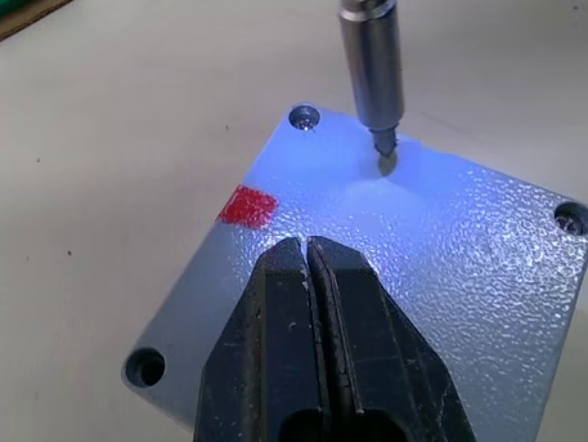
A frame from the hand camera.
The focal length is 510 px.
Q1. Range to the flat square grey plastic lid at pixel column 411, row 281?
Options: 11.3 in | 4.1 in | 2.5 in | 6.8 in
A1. 4.1 in

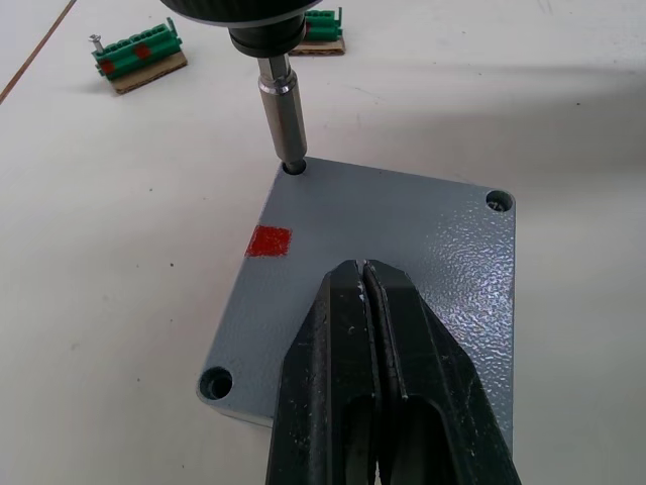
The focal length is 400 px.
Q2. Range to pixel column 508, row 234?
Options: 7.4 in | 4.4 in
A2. 4.4 in

